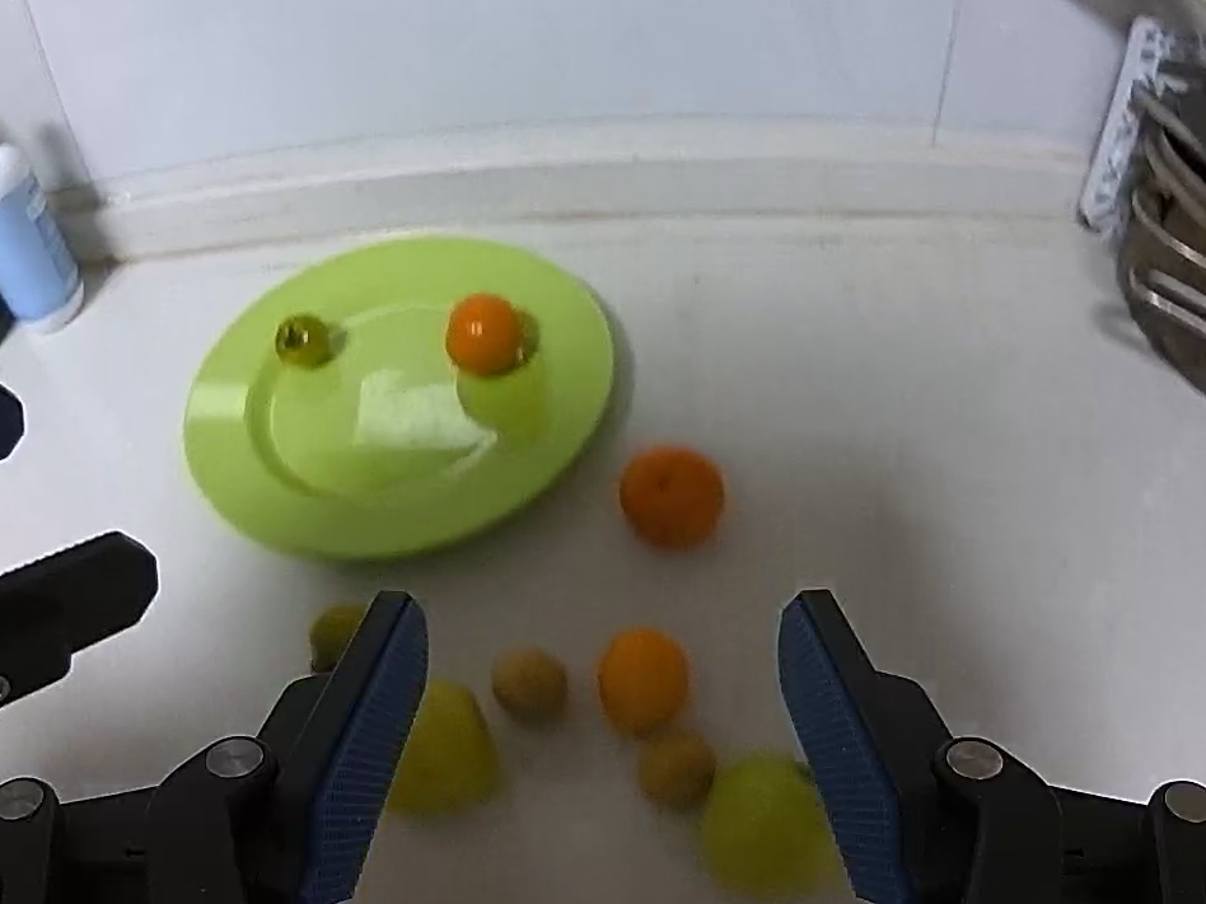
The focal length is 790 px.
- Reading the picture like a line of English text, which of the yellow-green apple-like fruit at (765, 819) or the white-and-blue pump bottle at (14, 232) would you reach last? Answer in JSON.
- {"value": "the yellow-green apple-like fruit"}
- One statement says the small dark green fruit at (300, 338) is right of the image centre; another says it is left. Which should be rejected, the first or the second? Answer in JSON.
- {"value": "the first"}
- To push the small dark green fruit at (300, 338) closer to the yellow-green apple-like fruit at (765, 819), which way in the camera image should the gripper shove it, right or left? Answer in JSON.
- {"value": "right"}
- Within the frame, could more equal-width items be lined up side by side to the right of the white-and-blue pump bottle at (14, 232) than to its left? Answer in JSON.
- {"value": "yes"}
